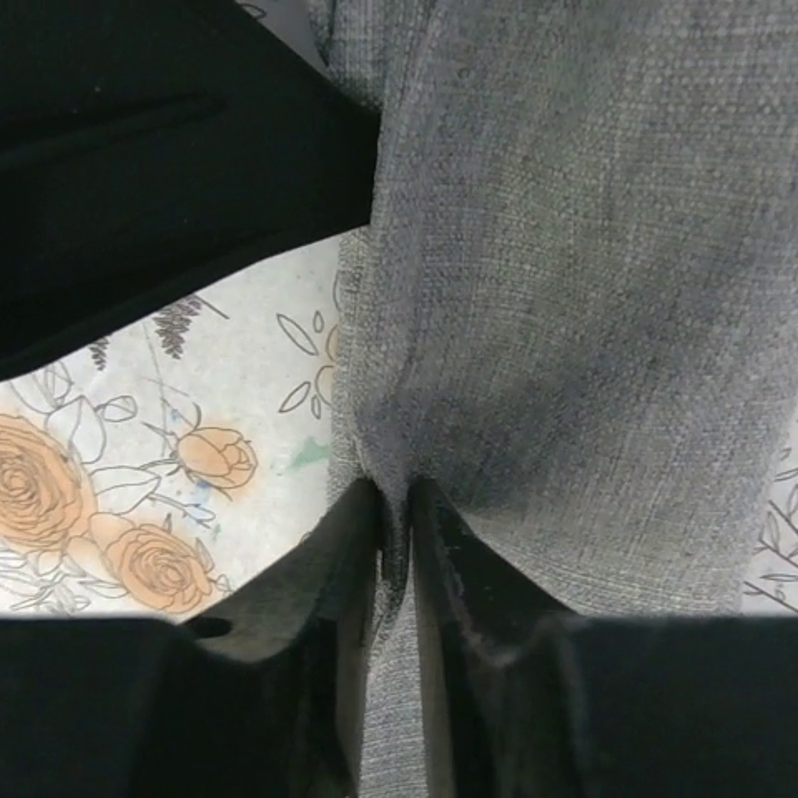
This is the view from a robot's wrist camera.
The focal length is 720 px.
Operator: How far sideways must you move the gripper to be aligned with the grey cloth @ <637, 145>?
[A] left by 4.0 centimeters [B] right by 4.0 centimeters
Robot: B
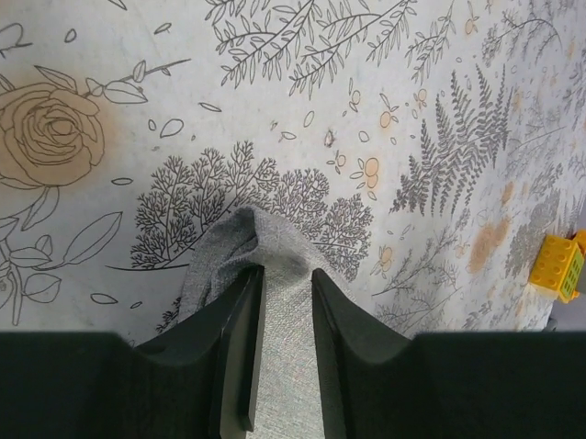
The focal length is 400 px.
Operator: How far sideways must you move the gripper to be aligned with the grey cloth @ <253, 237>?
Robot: left by 1.1 centimeters
